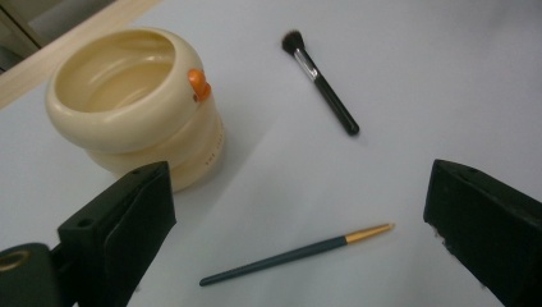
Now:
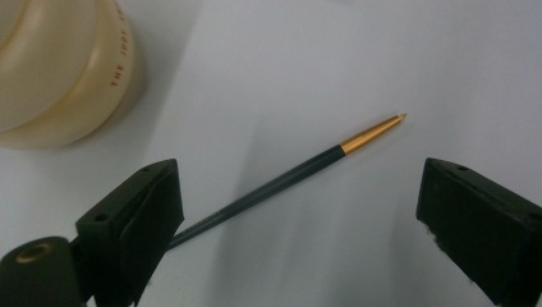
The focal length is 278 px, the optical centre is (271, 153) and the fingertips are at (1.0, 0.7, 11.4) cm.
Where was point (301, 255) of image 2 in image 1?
out of view
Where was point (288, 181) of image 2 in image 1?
[299, 255]
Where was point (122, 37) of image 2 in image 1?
[219, 138]
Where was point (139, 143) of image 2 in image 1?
[208, 204]
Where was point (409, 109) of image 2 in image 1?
[397, 221]
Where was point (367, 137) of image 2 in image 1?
[365, 234]
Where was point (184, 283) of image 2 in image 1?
out of view
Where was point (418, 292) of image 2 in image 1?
out of view
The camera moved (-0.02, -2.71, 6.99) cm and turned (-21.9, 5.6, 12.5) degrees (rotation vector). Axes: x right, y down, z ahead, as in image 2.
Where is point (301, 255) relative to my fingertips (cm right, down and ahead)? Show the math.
Same point in image 1: out of view, so can't triangulate
Depth by eye: about 14.6 cm
Right of the camera = (x - centre x) * depth / focal length = (301 - 271) * 14.6 / 278 = 1.6 cm
Down from the camera = (y - centre y) * depth / focal length = (255 - 153) * 14.6 / 278 = 5.4 cm
From the fingertips = (right, down, depth) - fingertips = (1.6, 5.4, 14.6) - (1.0, 0.7, 11.4) = (0.6, 4.7, 3.2) cm
Between the fingers? no
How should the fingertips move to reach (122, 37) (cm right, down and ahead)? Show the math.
Same point in image 1: (219, 138)
Lens distortion: small
With the camera's turn undone = (219, 138) rotated by (21.9, -5.6, -12.5) degrees = (169, 39)
Disparity in x = 169 - 122 = 47 px
Pixels from centre = 169 - 271 = -102 px
Depth = (focal length * move right - pixels from centre * move ahead) / disparity = (278 * (-0.02) - (-102) * 6.99) / 47 = (-5.56 - (-712.98)) / 47 = 707.42 / 47 = 15.1 cm
Right of the camera = (x - centre x) * depth / focal length = (122 - 271) * 15.1 / 278 = -8.1 cm
Down from the camera = (y - centre y) * depth / focal length = (37 - 153) * 15.1 / 278 = -6.3 cm
From the fingertips = (right, down, depth) - fingertips = (-8.1, -6.3, 15.1) - (1.0, 0.7, 11.4) = (-9.1, -7.0, 3.7) cm
Between the fingers? no
